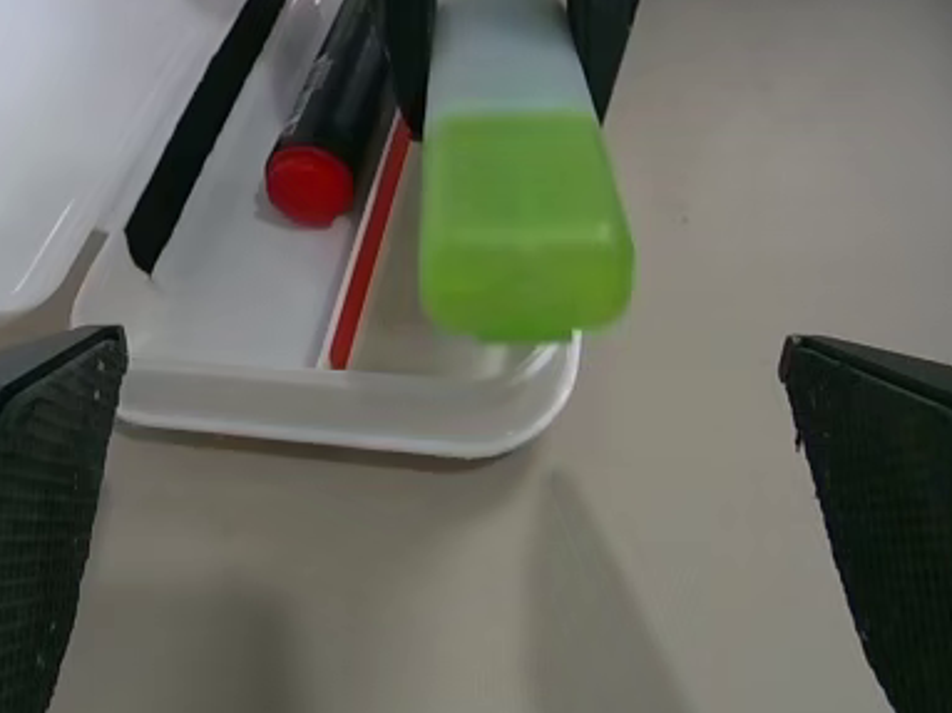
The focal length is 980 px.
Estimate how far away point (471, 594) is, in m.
0.142
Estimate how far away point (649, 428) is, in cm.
15.7
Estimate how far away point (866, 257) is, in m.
0.174
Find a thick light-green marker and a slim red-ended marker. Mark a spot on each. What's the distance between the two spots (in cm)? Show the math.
Thick light-green marker: at (513, 182), depth ≈ 12.4 cm
Slim red-ended marker: at (334, 118), depth ≈ 19.3 cm
Gap in the image plane ≈ 3.4 cm
Depth gap = 19.3 - 12.4 = 6.9 cm
Total distance = sqrt(gap in the image plane^2 + depth gap^2) = sqrt(3.4^2 + 6.9^2) = 7.7 cm
